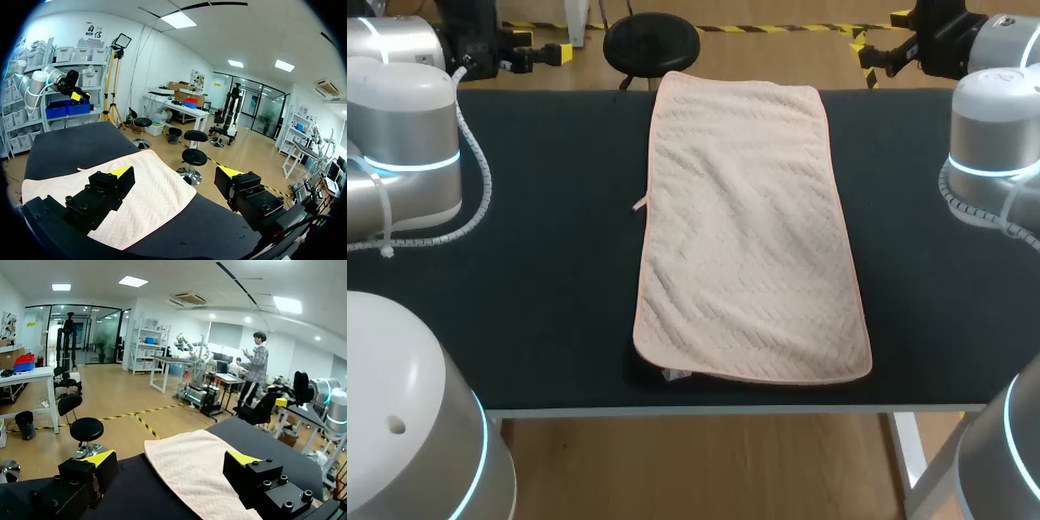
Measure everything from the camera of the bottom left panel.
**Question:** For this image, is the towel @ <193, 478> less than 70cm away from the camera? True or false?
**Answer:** true

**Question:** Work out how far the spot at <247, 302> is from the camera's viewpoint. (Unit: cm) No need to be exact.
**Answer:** 233

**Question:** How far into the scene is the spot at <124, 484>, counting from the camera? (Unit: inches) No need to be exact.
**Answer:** 12

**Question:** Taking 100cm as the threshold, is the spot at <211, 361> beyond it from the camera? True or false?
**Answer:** true

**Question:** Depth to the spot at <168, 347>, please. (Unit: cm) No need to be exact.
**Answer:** 411

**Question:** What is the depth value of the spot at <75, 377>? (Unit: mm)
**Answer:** 2196

